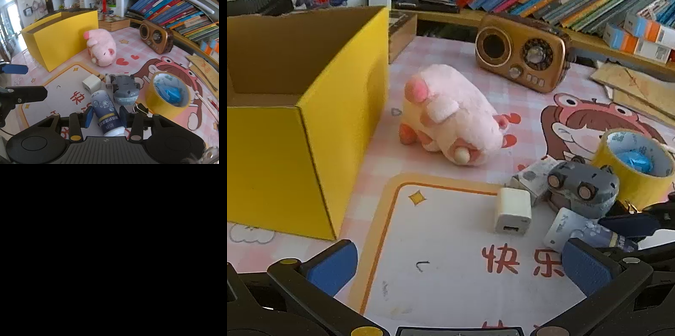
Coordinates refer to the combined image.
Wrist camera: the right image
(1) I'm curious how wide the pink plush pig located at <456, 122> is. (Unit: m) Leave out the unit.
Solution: 0.098
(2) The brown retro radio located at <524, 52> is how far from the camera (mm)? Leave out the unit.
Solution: 417
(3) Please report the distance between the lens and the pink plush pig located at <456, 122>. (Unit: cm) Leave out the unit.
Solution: 27.5
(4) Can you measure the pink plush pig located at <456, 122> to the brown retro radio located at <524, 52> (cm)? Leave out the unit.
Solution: 20.7
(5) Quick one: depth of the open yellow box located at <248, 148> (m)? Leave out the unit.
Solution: 0.163
